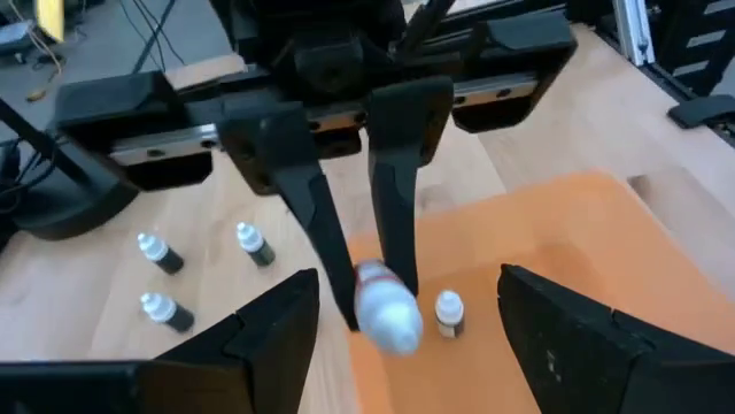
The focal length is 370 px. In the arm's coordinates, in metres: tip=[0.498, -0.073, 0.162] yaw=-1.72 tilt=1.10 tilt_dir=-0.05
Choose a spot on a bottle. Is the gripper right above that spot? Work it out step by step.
Bottle: at (386, 306)
Where the gripper would land: (406, 280)
Gap right in the image: about -0.005 m
Gap up in the image: about -0.011 m
Image right, in the arm's axes = (cos(yaw), sin(yaw)) = (cos(-1.72), sin(-1.72)) = (-0.149, -0.989)
Image up, in the arm's axes = (-sin(yaw), cos(yaw)) = (0.989, -0.149)
Move = gap right * image right + gap up * image up = -0.005 * (-0.149, -0.989) + (-0.011) * (0.989, -0.149) = (-0.010, 0.007) m
New position = tip + move = (0.498, -0.073) + (-0.010, 0.007) = (0.488, -0.066) m
Distance to move = sqrt((-0.010)^2 + 0.007^2) = 0.012 m
Lined up (within 0.02 m)? 0.012 < 0.02, so yes
